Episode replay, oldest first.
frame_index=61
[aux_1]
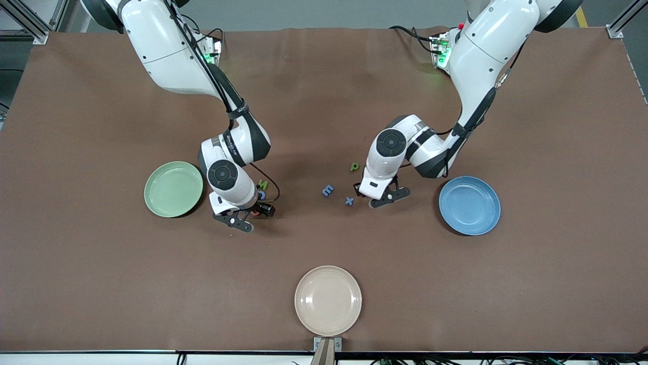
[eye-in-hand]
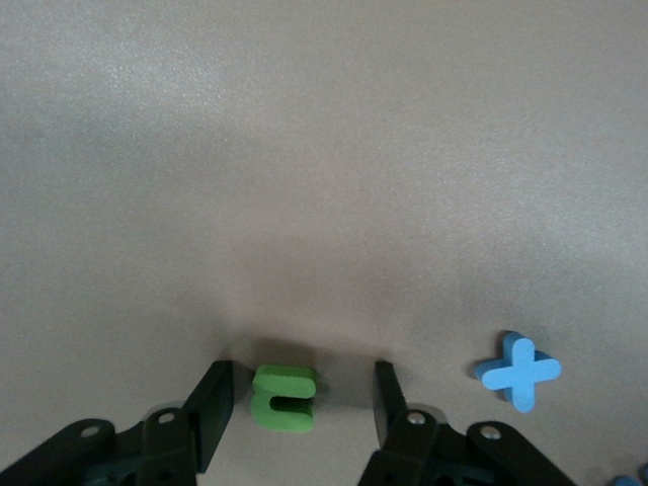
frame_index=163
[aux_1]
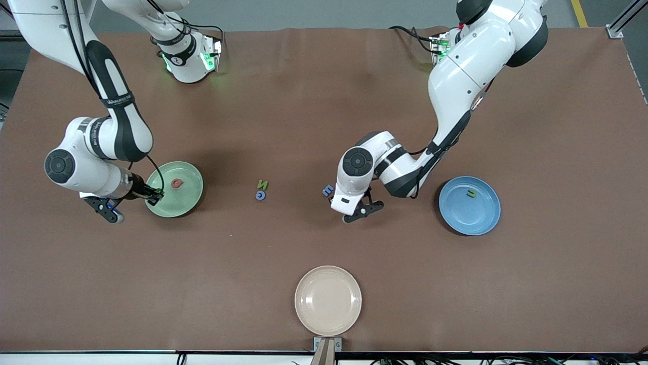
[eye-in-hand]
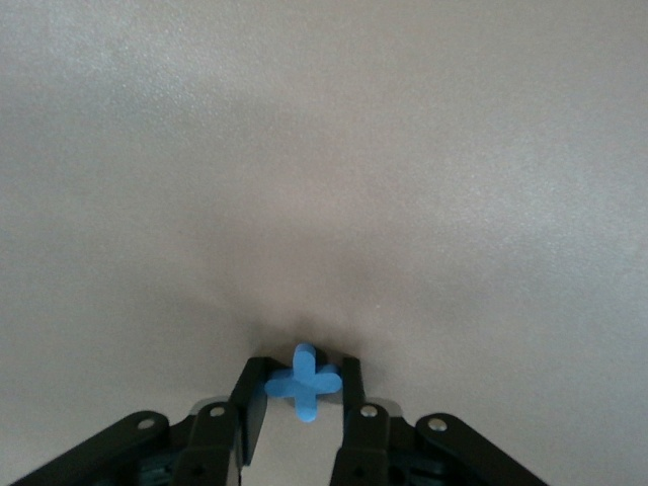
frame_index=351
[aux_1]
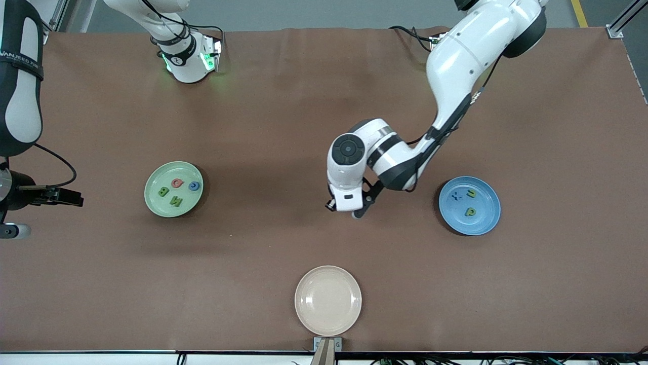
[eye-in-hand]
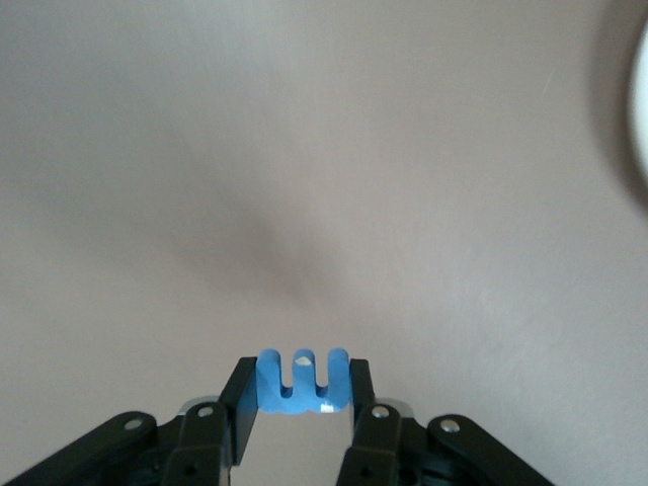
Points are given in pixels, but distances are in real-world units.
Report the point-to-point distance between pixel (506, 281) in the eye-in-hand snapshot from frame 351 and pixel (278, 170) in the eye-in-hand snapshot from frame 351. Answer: about 0.147 metres
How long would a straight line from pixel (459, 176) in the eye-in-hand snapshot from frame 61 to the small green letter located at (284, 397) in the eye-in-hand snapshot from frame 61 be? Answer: about 0.107 metres
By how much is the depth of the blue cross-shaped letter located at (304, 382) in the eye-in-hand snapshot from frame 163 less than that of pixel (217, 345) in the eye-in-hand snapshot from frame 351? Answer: 0.090 metres
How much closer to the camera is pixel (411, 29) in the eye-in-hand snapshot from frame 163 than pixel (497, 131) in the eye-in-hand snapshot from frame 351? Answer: 0.086 metres
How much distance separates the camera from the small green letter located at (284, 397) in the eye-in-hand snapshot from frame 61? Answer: about 0.154 metres
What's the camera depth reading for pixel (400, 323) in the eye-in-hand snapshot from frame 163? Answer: about 0.151 metres
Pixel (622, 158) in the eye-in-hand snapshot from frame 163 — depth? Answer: about 0.139 metres
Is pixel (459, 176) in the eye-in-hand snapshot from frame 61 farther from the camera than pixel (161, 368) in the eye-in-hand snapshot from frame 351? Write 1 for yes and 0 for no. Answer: 0
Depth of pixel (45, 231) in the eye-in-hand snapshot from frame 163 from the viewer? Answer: about 0.146 metres
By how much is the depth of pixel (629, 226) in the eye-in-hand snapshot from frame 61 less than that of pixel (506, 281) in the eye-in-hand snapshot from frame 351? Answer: 0.085 metres
